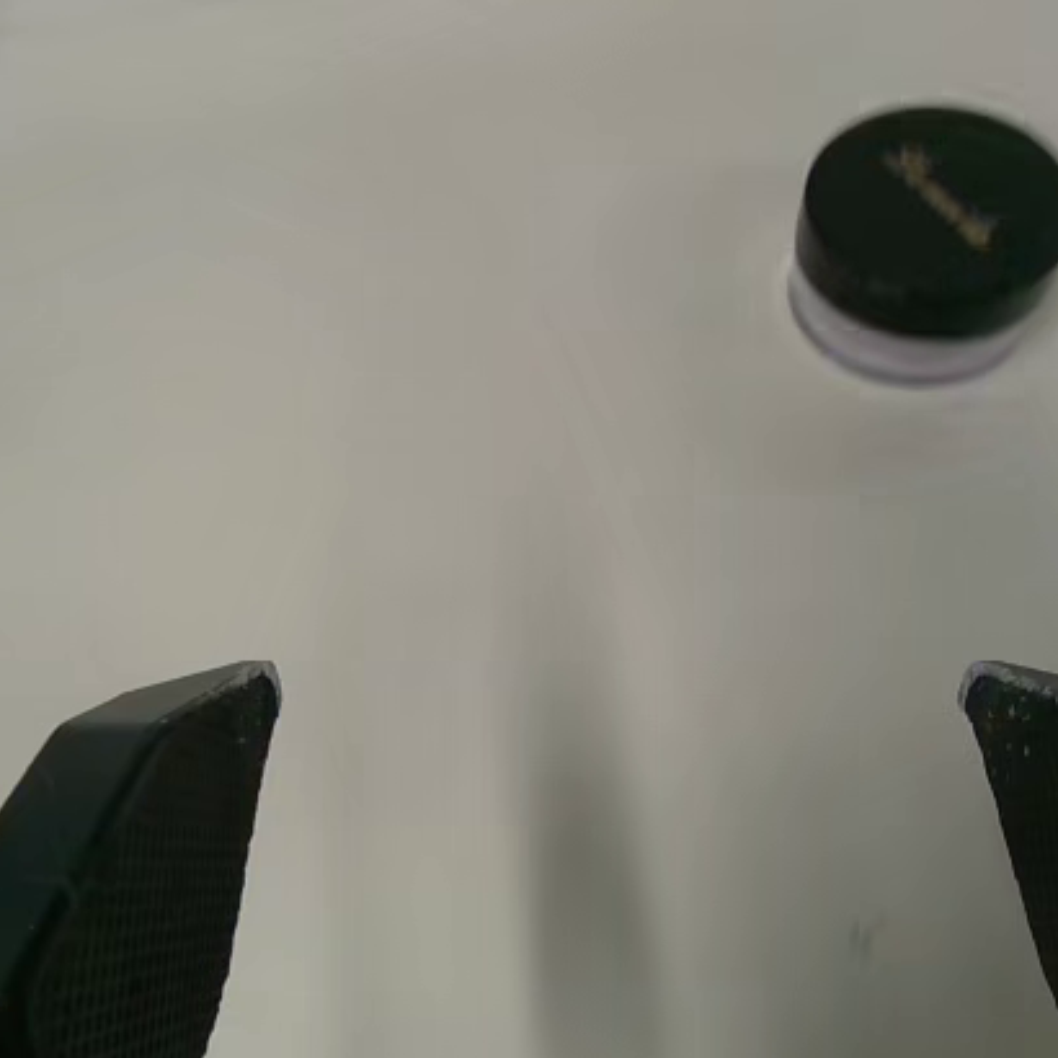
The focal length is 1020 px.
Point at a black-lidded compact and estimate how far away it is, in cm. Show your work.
Position in the image: (938, 218)
Edges: (906, 380), (960, 109)
Apparent span = √((960 − 906)² + (380 − 109)²) = 276 px
Actual span ≈ 5.4 cm
Distance = focal length × actual span ÷ apparent span = 1020 × 5.4 ÷ 276 = 20.0 cm
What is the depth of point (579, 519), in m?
0.20
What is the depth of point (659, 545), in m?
0.19
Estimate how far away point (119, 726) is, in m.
0.07
